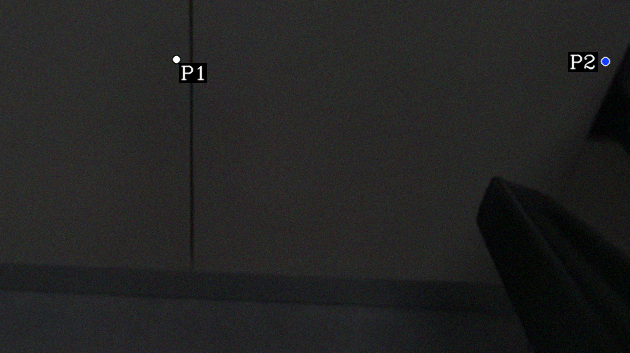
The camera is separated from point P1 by sixty-seven centimetres.
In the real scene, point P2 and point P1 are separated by forty-one centimetres, point to point.
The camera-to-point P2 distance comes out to seventy-one centimetres.
